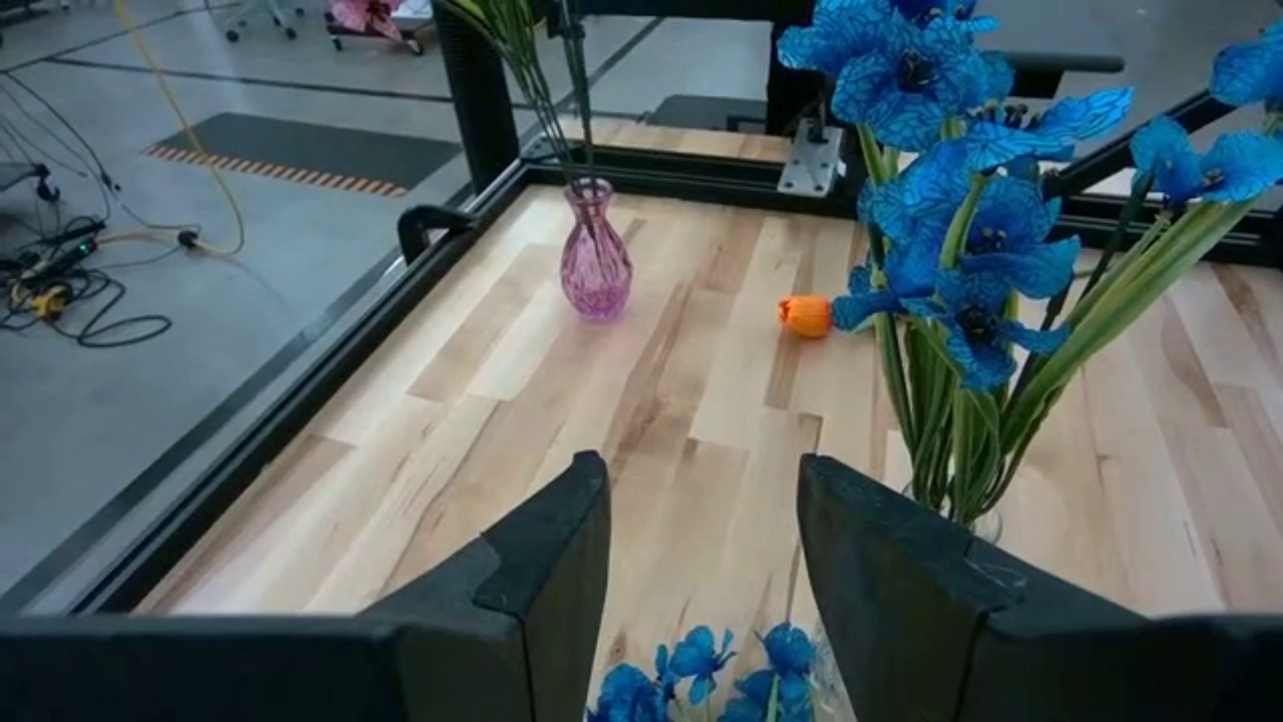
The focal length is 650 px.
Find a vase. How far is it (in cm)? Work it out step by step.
Position in the image: (594, 261)
Opposite edges: (595, 179), (595, 319)
Size in pixels = 319 - 179 = 140 px
True size ~ 11.4 cm
Distance from the camera = focal length * true size / size in pixels = 650 * 11.4 / 140 = 52.9 cm
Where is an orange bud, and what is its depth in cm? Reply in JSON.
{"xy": [804, 309], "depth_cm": 50.6}
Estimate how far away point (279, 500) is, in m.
0.428
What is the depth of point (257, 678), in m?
0.036
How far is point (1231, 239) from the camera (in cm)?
57.1
